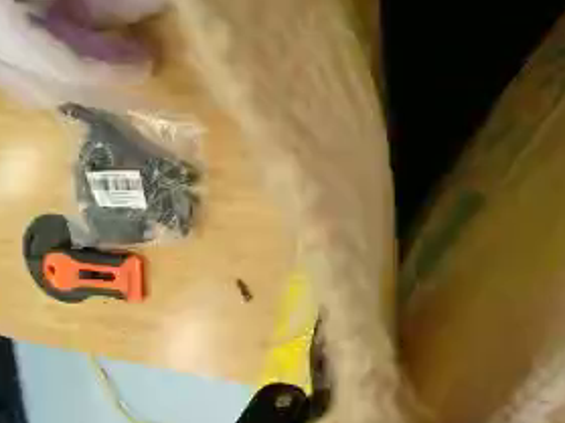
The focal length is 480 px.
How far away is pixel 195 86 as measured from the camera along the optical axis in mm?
431

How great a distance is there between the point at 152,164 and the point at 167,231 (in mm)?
62

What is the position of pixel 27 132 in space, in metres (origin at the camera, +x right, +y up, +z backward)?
(-0.237, 0.076, -0.525)

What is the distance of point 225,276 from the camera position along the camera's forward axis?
46.8 cm

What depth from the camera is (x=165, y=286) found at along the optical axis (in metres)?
0.501

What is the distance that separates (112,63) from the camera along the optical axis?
379 millimetres

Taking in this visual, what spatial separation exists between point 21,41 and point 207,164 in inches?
6.31

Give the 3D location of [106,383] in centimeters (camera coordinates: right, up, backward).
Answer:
(-52.4, -53.4, -167.2)

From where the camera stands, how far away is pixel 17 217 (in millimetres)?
560

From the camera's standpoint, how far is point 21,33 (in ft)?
1.082

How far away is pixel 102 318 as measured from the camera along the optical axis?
0.548 meters

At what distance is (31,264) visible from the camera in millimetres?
564

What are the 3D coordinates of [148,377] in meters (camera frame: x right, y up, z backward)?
(-0.382, -0.499, -1.593)

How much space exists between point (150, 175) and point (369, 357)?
397mm

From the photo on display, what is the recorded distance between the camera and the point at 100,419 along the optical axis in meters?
1.731
